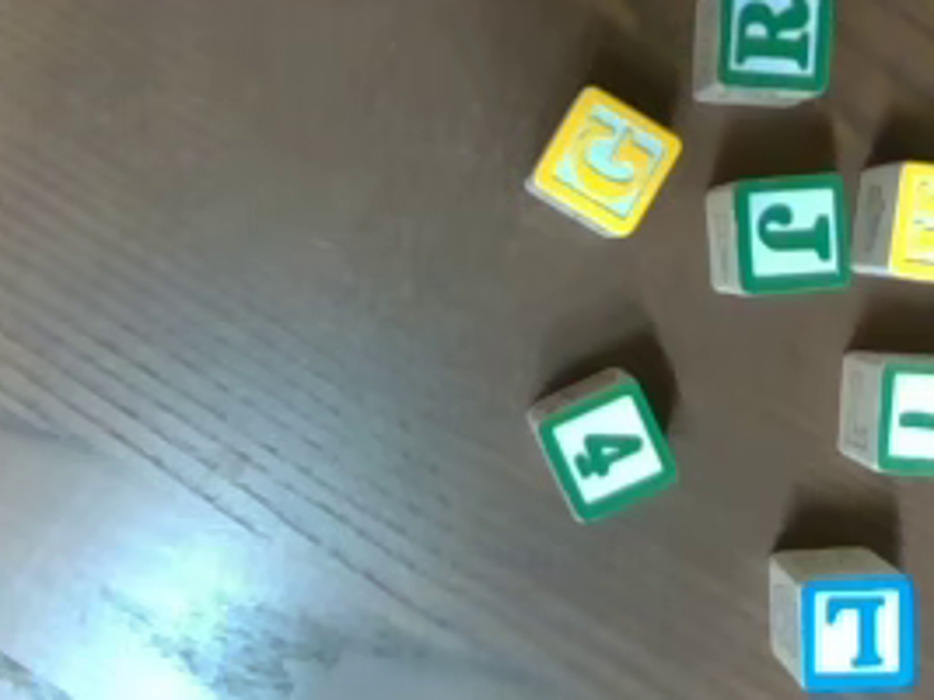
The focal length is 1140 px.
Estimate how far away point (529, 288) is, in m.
0.33
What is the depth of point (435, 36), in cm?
32.7
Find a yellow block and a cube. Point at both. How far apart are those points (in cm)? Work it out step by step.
Yellow block: at (610, 155), depth ≈ 29.8 cm
Cube: at (844, 596), depth ≈ 30.1 cm
Offset in the image plane ≈ 13.3 cm
Depth offset = 30.1 − 29.8 = 0.3 cm
Total distance = √(offset in the image plane² + depth offset²) = √(13.3² + 0.3²) = 13.3 cm
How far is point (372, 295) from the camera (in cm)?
32.8
